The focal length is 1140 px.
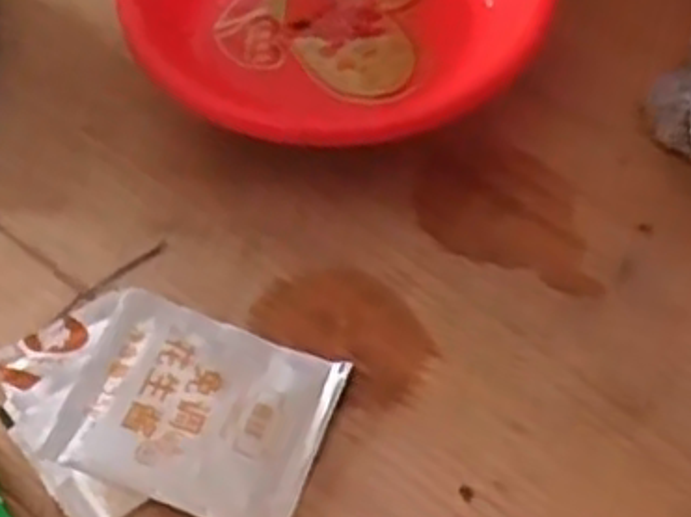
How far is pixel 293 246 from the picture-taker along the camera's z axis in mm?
480

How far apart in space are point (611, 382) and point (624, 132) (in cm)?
12.4

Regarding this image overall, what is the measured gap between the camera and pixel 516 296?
462mm

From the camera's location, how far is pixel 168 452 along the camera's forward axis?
416 millimetres

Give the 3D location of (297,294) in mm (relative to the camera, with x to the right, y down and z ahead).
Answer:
(-20, 15, 466)

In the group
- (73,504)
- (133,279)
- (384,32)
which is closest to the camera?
(73,504)

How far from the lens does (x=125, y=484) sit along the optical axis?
0.412m

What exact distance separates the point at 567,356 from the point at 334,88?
161 millimetres

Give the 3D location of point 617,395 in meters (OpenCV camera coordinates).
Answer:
(0.103, 0.052, 0.433)

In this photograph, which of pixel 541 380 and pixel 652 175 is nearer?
pixel 541 380

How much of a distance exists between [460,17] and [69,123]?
18.7cm

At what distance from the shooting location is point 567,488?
0.414 meters

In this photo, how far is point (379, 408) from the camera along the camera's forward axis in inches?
17.22

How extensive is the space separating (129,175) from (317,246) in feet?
0.319

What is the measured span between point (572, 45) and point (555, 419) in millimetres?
195

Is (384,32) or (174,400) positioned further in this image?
(384,32)

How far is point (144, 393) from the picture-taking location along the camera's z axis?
431mm

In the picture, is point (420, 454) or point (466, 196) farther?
point (466, 196)

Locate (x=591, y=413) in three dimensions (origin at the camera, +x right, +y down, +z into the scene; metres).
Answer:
(0.093, 0.059, 0.429)

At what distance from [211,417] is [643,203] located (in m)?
0.203

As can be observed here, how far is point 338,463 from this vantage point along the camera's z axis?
42.5 centimetres

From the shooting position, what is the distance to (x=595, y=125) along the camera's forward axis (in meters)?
0.514

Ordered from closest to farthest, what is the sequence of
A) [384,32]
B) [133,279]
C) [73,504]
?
[73,504] < [133,279] < [384,32]
